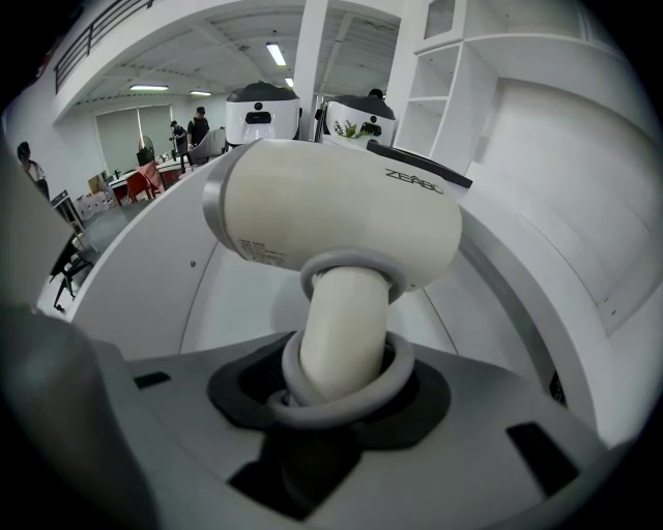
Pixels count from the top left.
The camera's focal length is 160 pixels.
| the spot at pixel <312, 216> depth value | 3 inches |
| the spot at pixel <448, 136> depth value | 15 inches |
| the spot at pixel <191, 224> depth value | 5 inches |
| the spot at pixel <421, 145> depth value | 25 inches |
| the spot at pixel <463, 165> depth value | 19 inches |
| the spot at pixel <306, 306> depth value | 6 inches |
| dist the spot at pixel <421, 145> to the spot at pixel <306, 306> | 37 inches |
